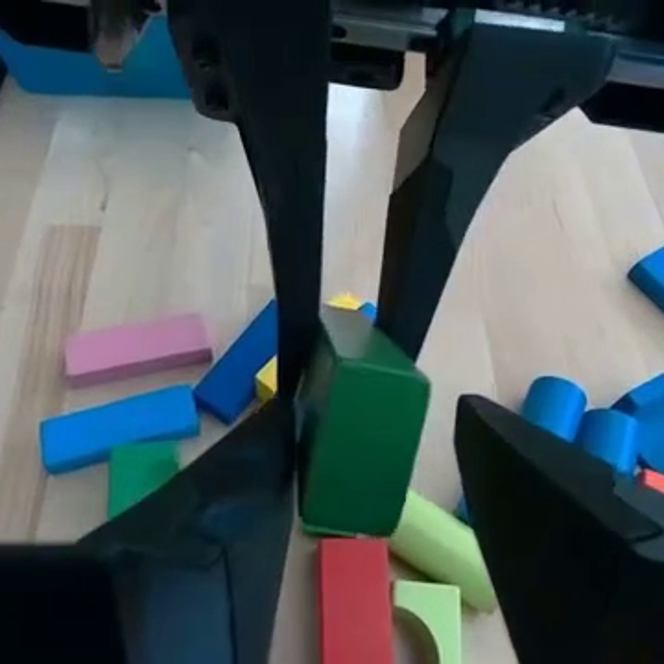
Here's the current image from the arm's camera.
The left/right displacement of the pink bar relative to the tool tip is 10.7 cm left.
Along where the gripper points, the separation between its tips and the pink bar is 20.4 cm.
